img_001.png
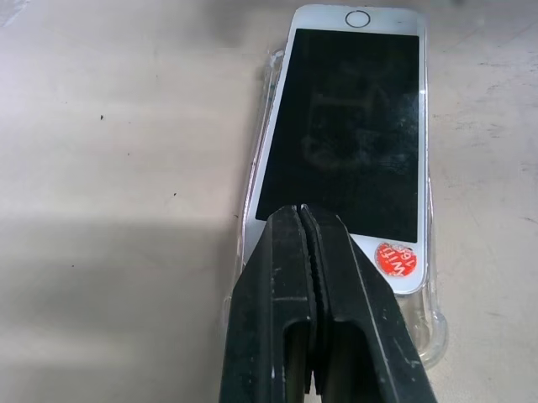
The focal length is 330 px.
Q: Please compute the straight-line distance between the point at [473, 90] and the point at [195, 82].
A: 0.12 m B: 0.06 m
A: A
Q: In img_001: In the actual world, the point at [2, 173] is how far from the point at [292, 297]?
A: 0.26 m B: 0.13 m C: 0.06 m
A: B
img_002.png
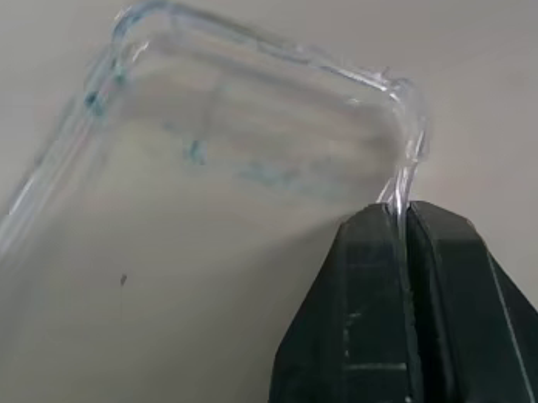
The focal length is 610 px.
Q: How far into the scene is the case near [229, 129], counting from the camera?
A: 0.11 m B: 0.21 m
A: A
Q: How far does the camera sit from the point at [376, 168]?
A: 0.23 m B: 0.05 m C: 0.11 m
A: C
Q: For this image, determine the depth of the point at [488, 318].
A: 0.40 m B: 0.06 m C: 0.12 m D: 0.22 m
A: B
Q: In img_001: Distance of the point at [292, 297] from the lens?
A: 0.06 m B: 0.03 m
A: A
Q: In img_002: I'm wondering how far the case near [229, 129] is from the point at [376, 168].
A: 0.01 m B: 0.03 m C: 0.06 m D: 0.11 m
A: B
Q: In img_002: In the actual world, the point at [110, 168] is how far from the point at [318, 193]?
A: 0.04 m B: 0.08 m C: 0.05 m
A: A
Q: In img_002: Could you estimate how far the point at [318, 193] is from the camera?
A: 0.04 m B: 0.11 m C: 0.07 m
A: B
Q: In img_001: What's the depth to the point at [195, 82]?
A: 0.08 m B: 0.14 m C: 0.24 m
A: B
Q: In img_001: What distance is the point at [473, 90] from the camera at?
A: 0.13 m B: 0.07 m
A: A
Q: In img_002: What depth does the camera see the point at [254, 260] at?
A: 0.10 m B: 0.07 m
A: A
